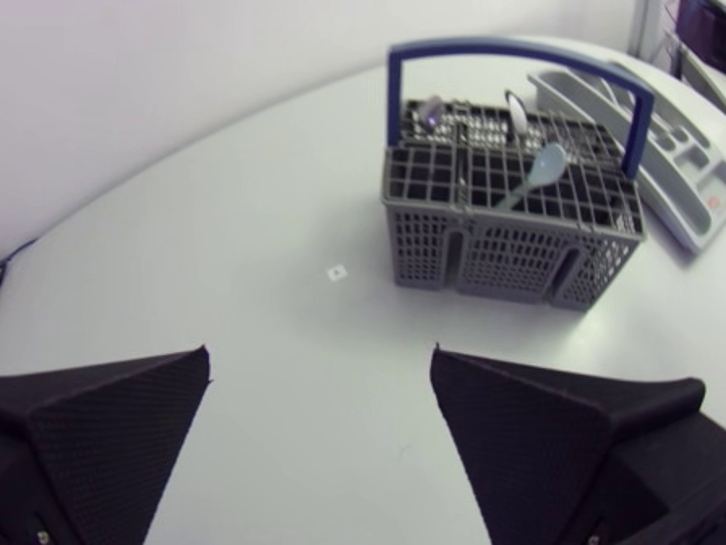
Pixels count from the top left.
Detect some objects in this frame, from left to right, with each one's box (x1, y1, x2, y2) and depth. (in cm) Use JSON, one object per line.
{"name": "gray cutlery basket", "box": [382, 39, 647, 310], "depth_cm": 23.6}
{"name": "light blue spoon", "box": [498, 143, 567, 209], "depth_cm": 21.9}

